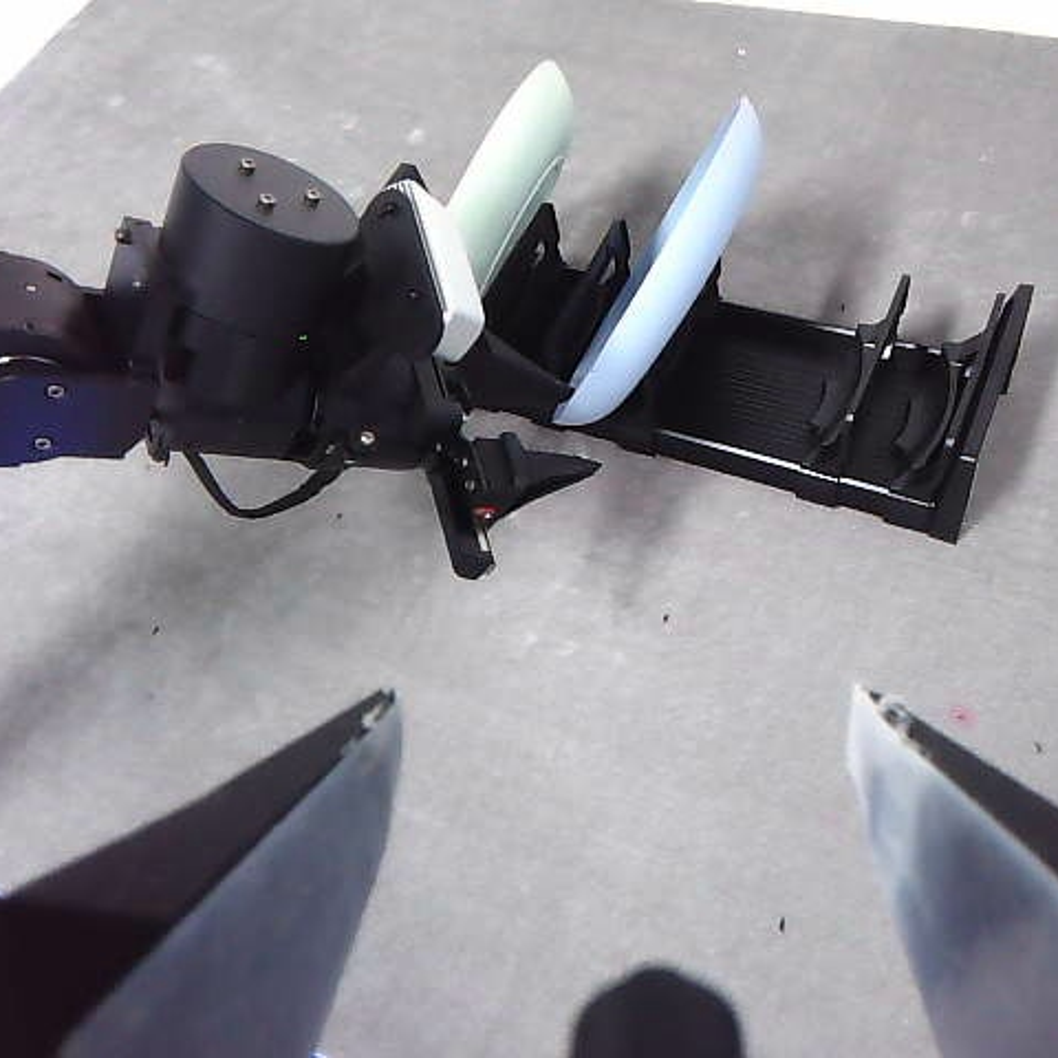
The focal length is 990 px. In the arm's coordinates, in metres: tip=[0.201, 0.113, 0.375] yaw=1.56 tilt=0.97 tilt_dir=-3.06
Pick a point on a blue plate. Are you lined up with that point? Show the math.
Blue plate: at (682, 243)
Where the gripper would land if it went straight down: (741, 1050)
Gap right in the picture ≈ -0.006 m
Gap up in the picture ≈ 0.300 m
Picture right, in the arm's axes = (cos(yaw), sin(yaw)) = (cos(1.56), sin(1.56)) = (0.011, 1.000)
Picture up, in the arm's axes = (-sin(yaw), cos(yaw)) = (-1.000, 0.011)
Move = gap right × picture right + gap up × picture up = -0.006 × (0.011, 1.000) + 0.300 × (-1.000, 0.011) = (-0.300, -0.003) m
New position = tip + move = (0.201, 0.113) + (-0.300, -0.003) = (-0.099, 0.110) m
Distance to move = √((-0.300)² + (-0.003)²) = 0.300 m
Lined up (within 0.02 m)? 0.300 ≥ 0.02, so no
